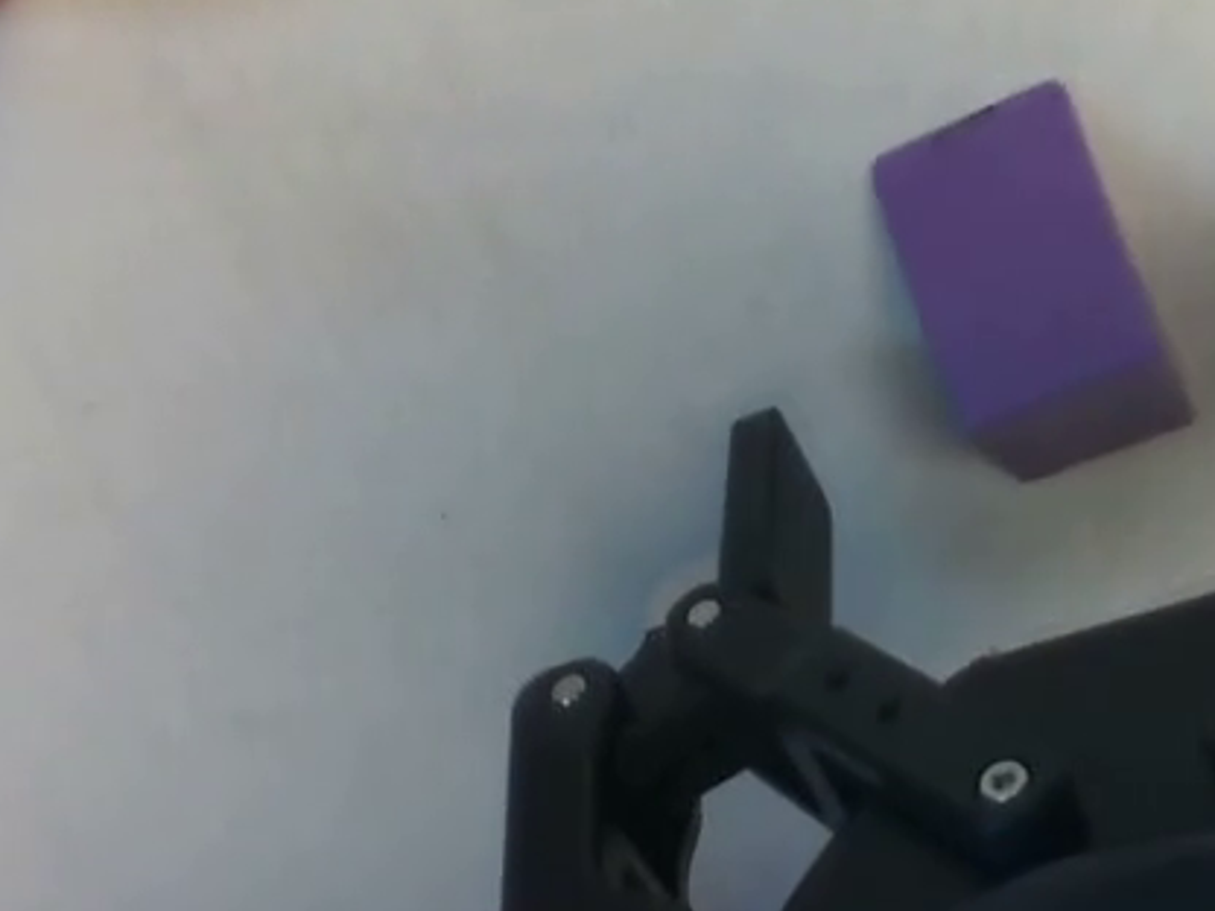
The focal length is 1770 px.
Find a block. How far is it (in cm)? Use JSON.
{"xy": [1032, 275], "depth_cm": 23.5}
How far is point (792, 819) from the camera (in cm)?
32.1
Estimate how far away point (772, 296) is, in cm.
26.1
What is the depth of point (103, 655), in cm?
30.8
